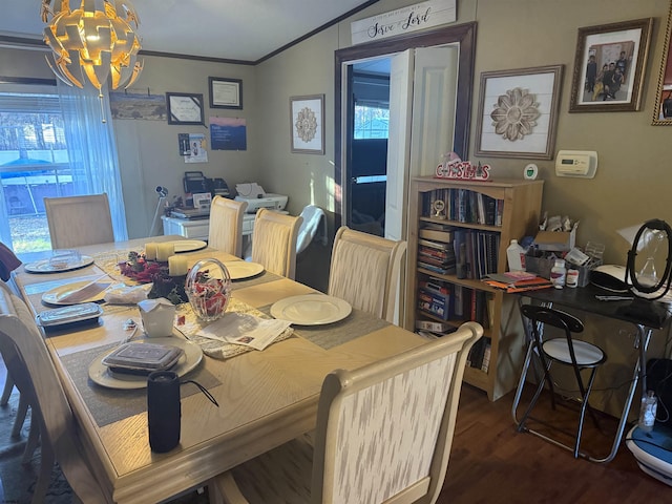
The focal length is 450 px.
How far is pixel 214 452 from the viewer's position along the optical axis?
0.99 metres

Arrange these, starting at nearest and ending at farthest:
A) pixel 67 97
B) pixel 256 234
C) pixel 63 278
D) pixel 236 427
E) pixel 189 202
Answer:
pixel 236 427, pixel 63 278, pixel 256 234, pixel 67 97, pixel 189 202

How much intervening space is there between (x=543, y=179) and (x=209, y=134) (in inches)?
115

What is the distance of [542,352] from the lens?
216cm

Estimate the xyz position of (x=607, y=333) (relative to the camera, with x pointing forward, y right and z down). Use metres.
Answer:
(2.33, 1.39, 0.42)

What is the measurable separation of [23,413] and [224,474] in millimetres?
1542

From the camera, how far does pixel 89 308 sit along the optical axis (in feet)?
5.37

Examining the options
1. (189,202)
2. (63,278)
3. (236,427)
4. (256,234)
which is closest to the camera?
(236,427)

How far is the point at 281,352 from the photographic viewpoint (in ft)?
4.54

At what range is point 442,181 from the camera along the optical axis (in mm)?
2490

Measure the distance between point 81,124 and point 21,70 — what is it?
1.61 ft

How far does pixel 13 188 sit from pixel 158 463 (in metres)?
3.44

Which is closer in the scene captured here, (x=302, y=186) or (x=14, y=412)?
(x=14, y=412)

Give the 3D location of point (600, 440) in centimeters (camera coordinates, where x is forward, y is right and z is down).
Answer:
(217, 126, 90)

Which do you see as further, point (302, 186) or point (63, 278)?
point (302, 186)

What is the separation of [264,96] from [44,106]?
179 cm

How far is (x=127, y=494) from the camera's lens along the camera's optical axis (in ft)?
2.92

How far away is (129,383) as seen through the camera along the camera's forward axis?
3.84ft

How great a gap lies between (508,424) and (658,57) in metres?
1.82

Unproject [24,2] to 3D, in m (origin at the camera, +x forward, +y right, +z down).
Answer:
(2.71, -1.86, -1.49)

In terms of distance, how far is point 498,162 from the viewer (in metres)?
2.61

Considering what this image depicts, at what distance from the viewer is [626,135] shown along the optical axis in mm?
2111

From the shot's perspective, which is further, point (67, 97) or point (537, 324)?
point (67, 97)
